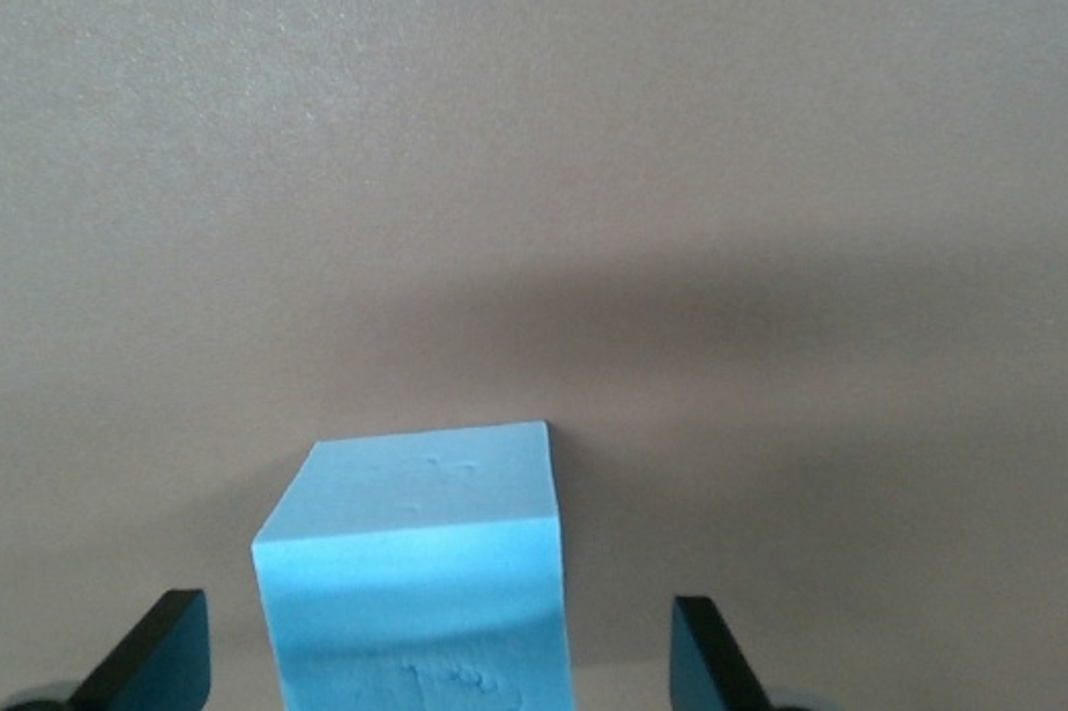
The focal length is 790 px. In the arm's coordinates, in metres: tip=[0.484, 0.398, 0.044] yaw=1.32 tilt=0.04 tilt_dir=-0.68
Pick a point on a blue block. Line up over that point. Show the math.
Blue block: at (424, 634)
Where the gripper would land: (446, 612)
Offset right in the picture ≈ -0.004 m
Offset up in the picture ≈ 0.001 m
Picture right, in the arm's axes = (cos(yaw), sin(yaw)) = (cos(1.32), sin(1.32)) = (0.248, 0.969)
Picture up, in the arm's axes = (-sin(yaw), cos(yaw)) = (-0.969, 0.248)
Move = offset right × picture right + offset up × picture up = -0.004 × (0.248, 0.969) + 0.001 × (-0.969, 0.248) = (-0.002, -0.004) m
Goal = tip + move = (0.484, 0.398) + (-0.002, -0.004) = (0.482, 0.394) m
Length of the move = √((-0.002)² + (-0.004)²) = 0.004 m
Lined up before moving (within 0.02 m)? 0.004 < 0.02, so yes
